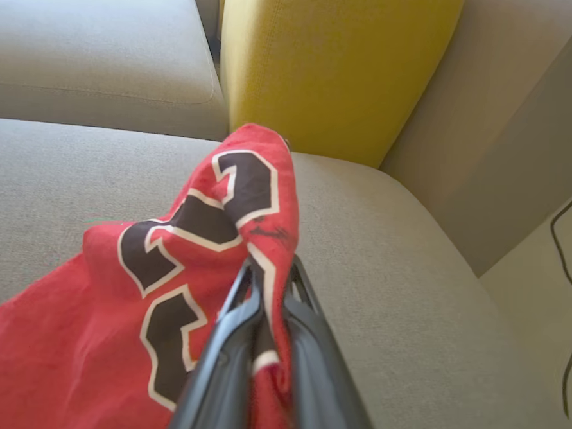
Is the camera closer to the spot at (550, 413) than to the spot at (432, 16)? Yep.
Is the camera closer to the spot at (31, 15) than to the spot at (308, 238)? Nope.
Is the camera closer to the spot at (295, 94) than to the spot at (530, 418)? Nope.
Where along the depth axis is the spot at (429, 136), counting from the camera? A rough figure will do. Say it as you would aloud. Fifty-six centimetres.
